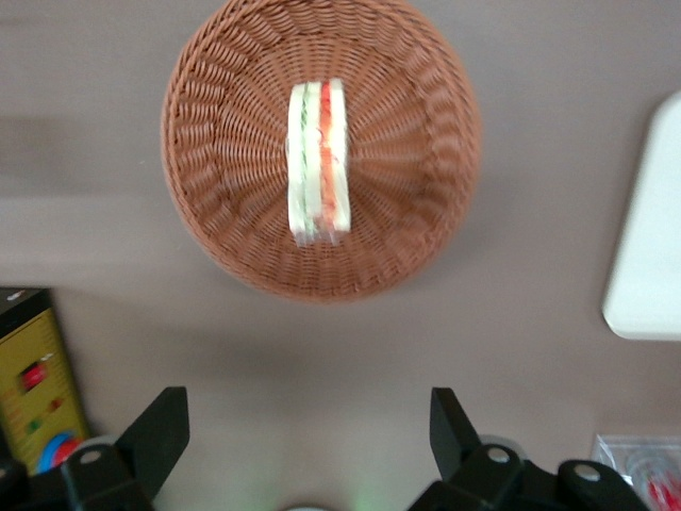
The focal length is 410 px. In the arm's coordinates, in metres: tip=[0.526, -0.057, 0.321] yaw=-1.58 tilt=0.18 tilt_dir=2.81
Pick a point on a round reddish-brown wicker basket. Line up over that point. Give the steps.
Round reddish-brown wicker basket: pixel (419, 212)
Going straight down, the gripper lands at: (346, 216)
Error right in the image: about 0.077 m
Error up in the image: about 0.010 m
Image right, in the arm's axes = (cos(yaw), sin(yaw)) = (cos(-1.58), sin(-1.58)) = (-0.009, -1.000)
Image up, in the arm's axes = (-sin(yaw), cos(yaw)) = (1.000, -0.009)
Move = error right * image right + error up * image up = 0.077 * (-0.009, -1.000) + 0.010 * (1.000, -0.009) = (0.009, -0.077) m
New position = tip + move = (0.526, -0.057) + (0.009, -0.077) = (0.535, -0.134) m
Distance to move = sqrt(0.009^2 + (-0.077)^2) = 0.078 m
Lined up before moving (within 0.02 m)? 0.078 >= 0.02, so no
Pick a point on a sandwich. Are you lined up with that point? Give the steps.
Sandwich: pixel (318, 160)
Going straight down, the gripper lands at: (346, 216)
Error right in the image: about -0.019 m
Error up in the image: about 0.069 m
Image right, in the arm's axes = (cos(yaw), sin(yaw)) = (cos(-1.58), sin(-1.58)) = (-0.009, -1.000)
Image up, in the arm's axes = (-sin(yaw), cos(yaw)) = (1.000, -0.009)
Move = error right * image right + error up * image up = -0.019 * (-0.009, -1.000) + 0.069 * (1.000, -0.009) = (0.069, 0.018) m
New position = tip + move = (0.526, -0.057) + (0.069, 0.018) = (0.595, -0.039) m
Distance to move = sqrt(0.069^2 + 0.018^2) = 0.071 m
Lined up (within 0.02 m)? 0.071 >= 0.02, so no
